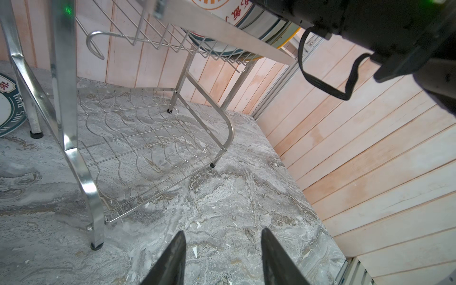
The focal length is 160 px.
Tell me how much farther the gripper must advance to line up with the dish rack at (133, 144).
28.4 centimeters
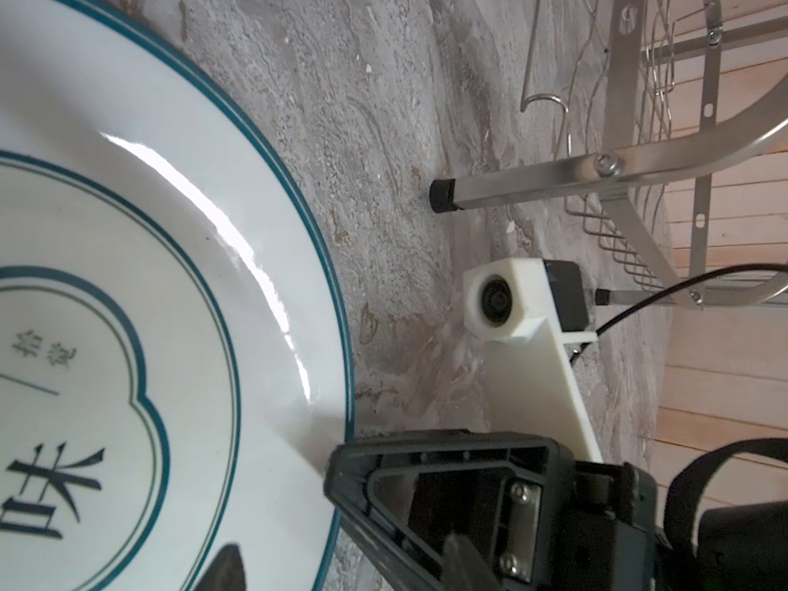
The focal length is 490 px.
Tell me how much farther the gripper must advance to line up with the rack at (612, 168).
12.3 centimeters
